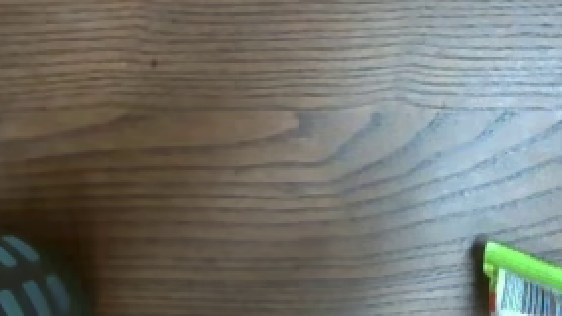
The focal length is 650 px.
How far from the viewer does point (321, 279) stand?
31.2 centimetres

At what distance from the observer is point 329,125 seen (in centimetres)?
31.2

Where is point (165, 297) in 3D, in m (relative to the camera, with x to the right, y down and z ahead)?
(-0.058, 0.070, 0.320)

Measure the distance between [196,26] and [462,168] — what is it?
0.475 ft

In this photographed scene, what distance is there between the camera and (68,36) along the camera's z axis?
1.061 feet

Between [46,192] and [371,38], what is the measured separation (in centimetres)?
17.7

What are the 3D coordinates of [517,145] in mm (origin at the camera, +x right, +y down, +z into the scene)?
(113, -6, 303)

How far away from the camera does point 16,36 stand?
0.33 m

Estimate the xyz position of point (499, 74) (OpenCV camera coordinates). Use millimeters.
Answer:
(104, -39, 303)

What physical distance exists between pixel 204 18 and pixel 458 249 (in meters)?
0.17

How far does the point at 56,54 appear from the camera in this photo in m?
0.32

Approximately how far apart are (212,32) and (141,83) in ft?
0.14

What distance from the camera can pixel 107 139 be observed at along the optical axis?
32.2 centimetres

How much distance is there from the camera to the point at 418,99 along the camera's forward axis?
1.008 ft

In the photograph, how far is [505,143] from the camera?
0.30 meters

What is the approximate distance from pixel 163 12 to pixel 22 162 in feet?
0.34

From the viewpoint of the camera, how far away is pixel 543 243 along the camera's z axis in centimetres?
30.2

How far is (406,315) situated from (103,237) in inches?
6.10
